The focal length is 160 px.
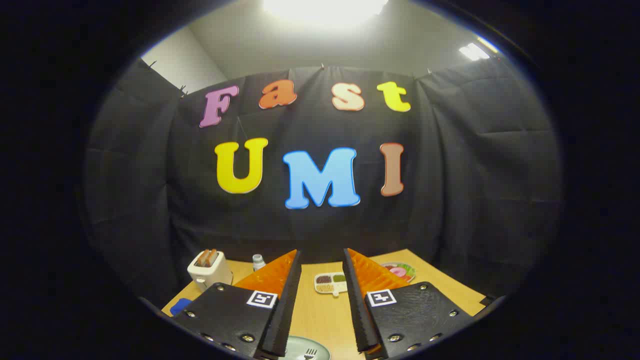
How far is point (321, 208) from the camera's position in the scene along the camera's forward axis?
0.781 metres

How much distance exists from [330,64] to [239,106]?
665mm

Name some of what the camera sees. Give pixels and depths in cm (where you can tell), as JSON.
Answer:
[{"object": "wooden tabletop", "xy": [320, 315]}, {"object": "pale green plate", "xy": [300, 348]}, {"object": "white toaster", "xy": [209, 270], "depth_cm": 39.0}]

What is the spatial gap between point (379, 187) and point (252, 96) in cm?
90.8

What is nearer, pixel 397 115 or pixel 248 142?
pixel 248 142

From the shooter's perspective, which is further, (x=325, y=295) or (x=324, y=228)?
(x=324, y=228)

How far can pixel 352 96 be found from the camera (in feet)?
2.567

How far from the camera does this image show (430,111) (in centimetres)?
78.3

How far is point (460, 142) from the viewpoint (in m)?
0.646

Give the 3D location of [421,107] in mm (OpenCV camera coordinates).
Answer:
(640, -592, 814)

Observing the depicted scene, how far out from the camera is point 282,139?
2.460 feet

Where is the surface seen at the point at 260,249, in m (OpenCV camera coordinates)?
(-0.326, 0.373, 0.750)

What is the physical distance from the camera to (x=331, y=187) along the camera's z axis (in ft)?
2.567

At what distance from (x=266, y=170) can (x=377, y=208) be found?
0.597 m

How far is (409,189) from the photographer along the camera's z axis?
0.838m

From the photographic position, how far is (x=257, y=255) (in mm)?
532

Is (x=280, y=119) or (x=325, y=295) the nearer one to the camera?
(x=325, y=295)

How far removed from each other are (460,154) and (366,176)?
0.584m
